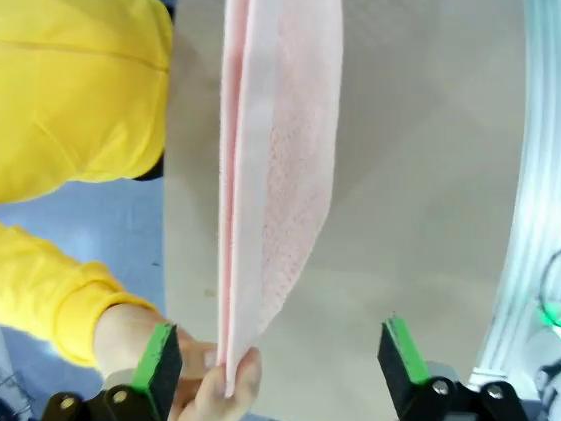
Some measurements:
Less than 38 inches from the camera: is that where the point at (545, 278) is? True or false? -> true
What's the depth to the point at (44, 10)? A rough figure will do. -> approximately 14 inches
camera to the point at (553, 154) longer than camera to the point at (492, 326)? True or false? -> false
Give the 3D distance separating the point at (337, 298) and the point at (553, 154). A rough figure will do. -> approximately 20 inches
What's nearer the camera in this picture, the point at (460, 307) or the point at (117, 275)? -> the point at (460, 307)
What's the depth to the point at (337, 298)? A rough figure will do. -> approximately 23 inches
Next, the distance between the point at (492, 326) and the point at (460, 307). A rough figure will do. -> approximately 8 inches
